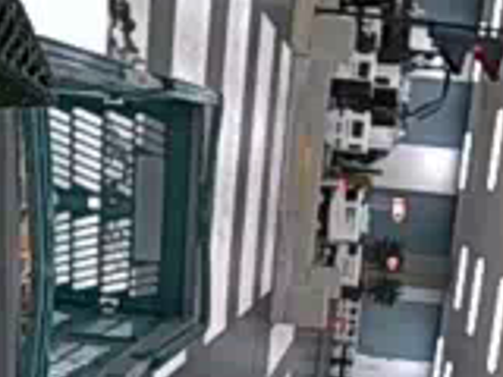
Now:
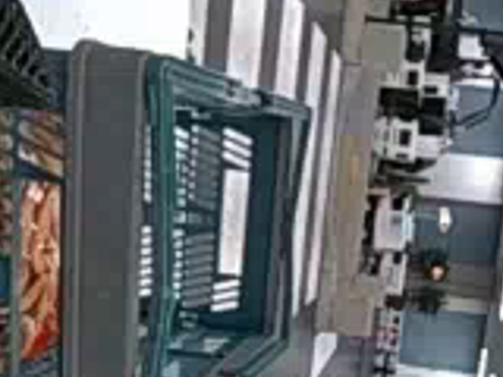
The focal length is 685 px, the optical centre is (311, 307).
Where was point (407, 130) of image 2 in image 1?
[359, 121]
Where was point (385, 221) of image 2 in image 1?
[339, 212]
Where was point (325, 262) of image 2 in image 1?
[280, 253]
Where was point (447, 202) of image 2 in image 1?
[402, 193]
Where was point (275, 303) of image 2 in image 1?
[192, 289]
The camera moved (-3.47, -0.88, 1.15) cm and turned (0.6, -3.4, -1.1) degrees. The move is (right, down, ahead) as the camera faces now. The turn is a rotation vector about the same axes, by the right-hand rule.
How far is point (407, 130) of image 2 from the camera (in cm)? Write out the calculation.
Match in image 1: (359, 121)
Lens distortion: small
With the camera's turn undone = (359, 121) rotated by (-0.6, 3.4, 1.1) degrees = (403, 129)
Shift in x = 403 − 407 = -4 px, too small to triangulate
Depth ≈ 891.5 cm
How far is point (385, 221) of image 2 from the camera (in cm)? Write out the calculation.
Match in image 1: (339, 212)
Lens distortion: small
With the camera's turn undone = (339, 212) rotated by (-0.6, 3.4, 1.1) degrees = (382, 220)
Shift in x = 382 − 385 = -3 px, too small to triangulate
Depth ≈ 922.5 cm
